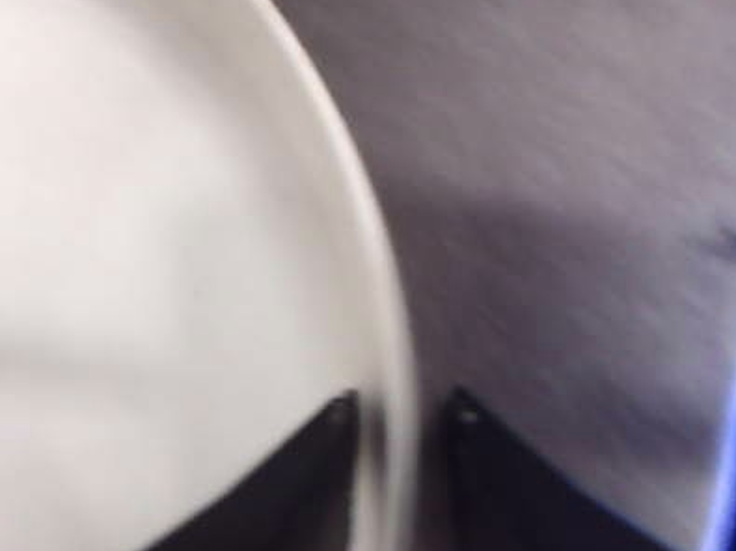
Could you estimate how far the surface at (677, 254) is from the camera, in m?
I'd say 0.132 metres.
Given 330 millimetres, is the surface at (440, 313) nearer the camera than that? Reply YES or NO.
YES
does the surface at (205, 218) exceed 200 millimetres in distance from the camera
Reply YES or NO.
NO
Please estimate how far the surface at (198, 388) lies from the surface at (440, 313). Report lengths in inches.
Estimated: 1.8 inches.
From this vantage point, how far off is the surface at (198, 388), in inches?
I'd say 6.1 inches.
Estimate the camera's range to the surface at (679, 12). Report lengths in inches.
Around 5.1 inches.
